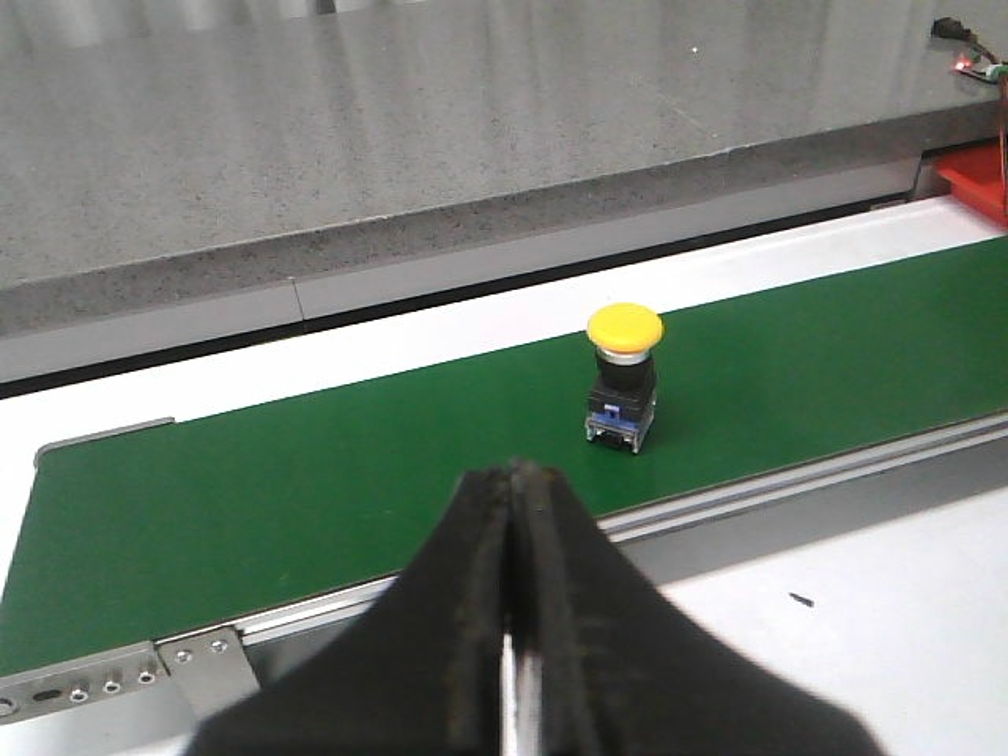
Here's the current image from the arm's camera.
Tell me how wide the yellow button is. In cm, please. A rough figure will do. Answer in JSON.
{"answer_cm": 4}
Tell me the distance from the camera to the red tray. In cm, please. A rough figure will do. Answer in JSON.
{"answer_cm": 75}
